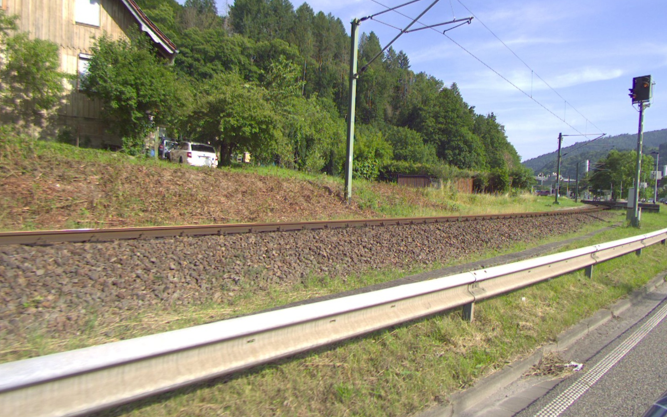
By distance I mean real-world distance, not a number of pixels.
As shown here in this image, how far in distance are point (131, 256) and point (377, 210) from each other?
12602 millimetres

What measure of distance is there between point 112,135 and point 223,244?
14637 mm

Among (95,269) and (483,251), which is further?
(483,251)

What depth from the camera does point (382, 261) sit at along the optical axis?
7473 millimetres

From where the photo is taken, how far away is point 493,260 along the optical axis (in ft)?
24.5

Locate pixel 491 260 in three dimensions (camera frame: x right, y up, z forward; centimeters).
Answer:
(280, -90, 733)

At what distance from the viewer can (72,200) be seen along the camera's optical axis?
396 inches

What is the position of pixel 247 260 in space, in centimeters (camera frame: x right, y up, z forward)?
(-122, -71, 591)

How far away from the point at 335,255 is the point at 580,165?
82.3 meters

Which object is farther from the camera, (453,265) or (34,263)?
(453,265)

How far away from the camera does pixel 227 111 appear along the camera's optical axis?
19.9 m

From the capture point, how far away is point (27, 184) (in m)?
10.3

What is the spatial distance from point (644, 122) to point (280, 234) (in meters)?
18.2

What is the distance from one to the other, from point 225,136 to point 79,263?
1803 centimetres

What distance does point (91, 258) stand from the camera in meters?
4.83

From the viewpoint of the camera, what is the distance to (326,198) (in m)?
16.0

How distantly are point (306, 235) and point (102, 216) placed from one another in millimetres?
5648

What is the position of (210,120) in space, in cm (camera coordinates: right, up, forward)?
(-627, 428, 2092)

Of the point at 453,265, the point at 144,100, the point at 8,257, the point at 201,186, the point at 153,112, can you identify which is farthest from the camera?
the point at 153,112

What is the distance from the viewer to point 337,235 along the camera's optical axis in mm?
7725

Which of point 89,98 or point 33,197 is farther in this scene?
point 89,98

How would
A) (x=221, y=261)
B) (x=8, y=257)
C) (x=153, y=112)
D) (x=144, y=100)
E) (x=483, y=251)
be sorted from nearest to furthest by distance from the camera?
1. (x=8, y=257)
2. (x=221, y=261)
3. (x=483, y=251)
4. (x=144, y=100)
5. (x=153, y=112)

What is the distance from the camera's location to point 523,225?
1352 centimetres
